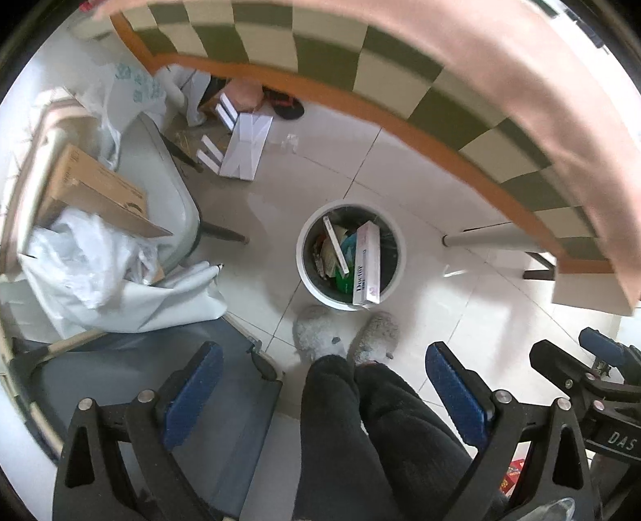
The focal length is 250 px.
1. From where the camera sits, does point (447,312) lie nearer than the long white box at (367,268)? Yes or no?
No.
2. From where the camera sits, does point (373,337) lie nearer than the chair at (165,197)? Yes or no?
No.
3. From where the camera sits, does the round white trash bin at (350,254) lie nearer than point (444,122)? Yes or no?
No.
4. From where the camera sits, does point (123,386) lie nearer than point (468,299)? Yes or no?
Yes.
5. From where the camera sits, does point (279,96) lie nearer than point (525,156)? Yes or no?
No.
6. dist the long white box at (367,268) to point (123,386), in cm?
55.5 centimetres.
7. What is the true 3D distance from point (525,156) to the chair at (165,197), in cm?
53.8 centimetres.
